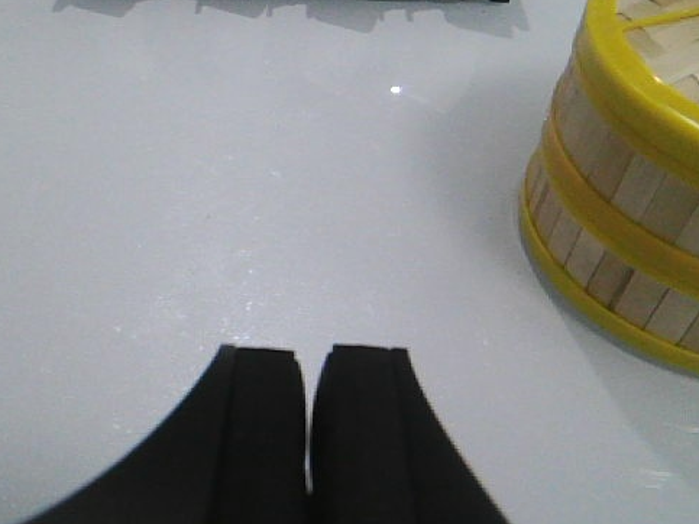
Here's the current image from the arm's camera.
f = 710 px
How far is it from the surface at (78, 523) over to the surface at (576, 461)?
Around 33.0 cm.
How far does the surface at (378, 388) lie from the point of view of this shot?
Around 10.5 cm.
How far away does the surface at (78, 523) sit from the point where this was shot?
Around 7.0 cm.
